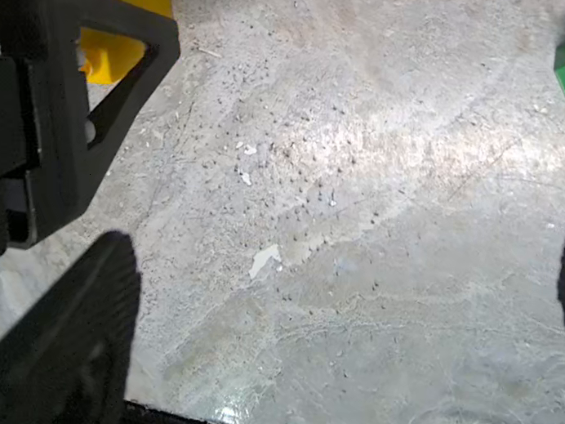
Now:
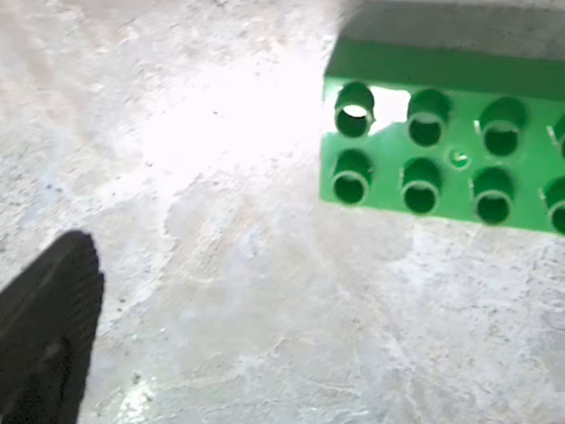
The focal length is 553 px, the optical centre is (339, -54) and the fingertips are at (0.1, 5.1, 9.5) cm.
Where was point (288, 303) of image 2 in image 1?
[521, 241]
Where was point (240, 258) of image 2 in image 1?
[484, 193]
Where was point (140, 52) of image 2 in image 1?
[428, 8]
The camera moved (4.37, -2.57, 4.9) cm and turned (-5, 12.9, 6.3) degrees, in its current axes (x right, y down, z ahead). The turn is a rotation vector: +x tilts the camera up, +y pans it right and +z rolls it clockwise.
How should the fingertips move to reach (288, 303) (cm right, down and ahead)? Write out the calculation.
Match in image 1: (521, 241)
Lens distortion: small
Corrected for the turn = (521, 241) rotated by (5, -12.9, -6.3) degrees = (412, 156)
Shift in y = 156 − 303 = -147 px
Pixels from centre = 156 − (-54) = 210 px
Depth = (focal length × move down − pixels from centre × move ahead) / shift = (553 × (-2.57) − 210 × 4.9) / (-147) = (-1421.21 − 1029) / (-147) = -2450.21 / (-147) = 16.7 cm
Right of the camera ≈ -1.5 cm
Down from the camera ≈ 10.1 cm
From the fingertips = (right, down, depth) − fingertips = (-1.5, 10.1, 16.7) − (0.1, 5.1, 9.5) = (-1.6, 5.0, 7.2) cm
Between the fingers? no
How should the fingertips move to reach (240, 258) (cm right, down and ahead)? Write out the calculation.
Match in image 1: (484, 193)
Lens distortion: small
Corrected for the turn = (484, 193) rotated by (5, -12.9, -6.3) degrees = (376, 120)
Shift in y = 120 − 258 = -138 px
Pixels from centre = 120 − (-54) = 174 px
Depth = (focal length × move down − pixels from centre × move ahead) / shift = (553 × (-2.57) − 174 × 4.9) / (-138) = (-1421.21 − 852.6) / (-138) = -2273.81 / (-138) = 16.5 cm
Right of the camera ≈ -3.0 cm
Down from the camera ≈ 8.7 cm
From the fingertips = (right, down, depth) − fingertips = (-3.0, 8.7, 16.5) − (0.1, 5.1, 9.5) = (-3.1, 3.6, 7.0) cm
Between the fingers? no
